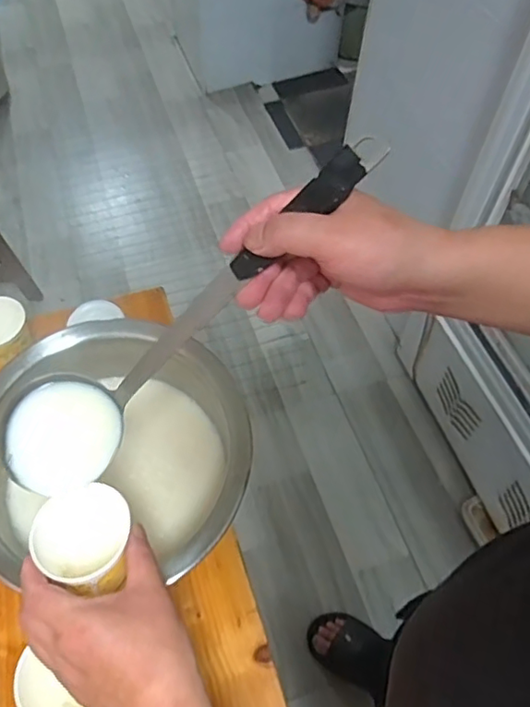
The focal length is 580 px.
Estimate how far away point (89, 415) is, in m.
0.37
